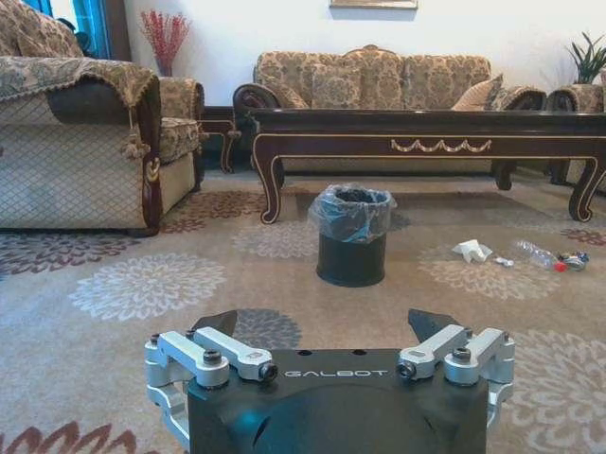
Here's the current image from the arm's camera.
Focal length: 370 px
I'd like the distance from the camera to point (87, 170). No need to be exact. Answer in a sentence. I'd say 1.4 metres.
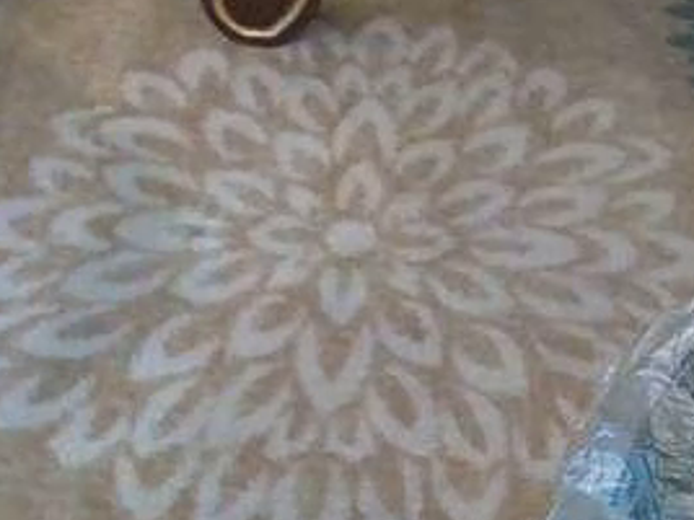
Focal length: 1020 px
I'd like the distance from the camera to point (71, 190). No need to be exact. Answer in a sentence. I'd say 0.7 metres.
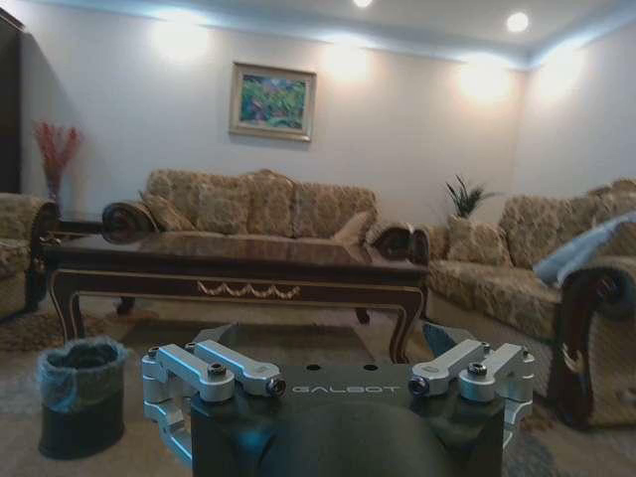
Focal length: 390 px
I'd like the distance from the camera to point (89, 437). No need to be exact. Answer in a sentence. I'd say 1.1 metres.
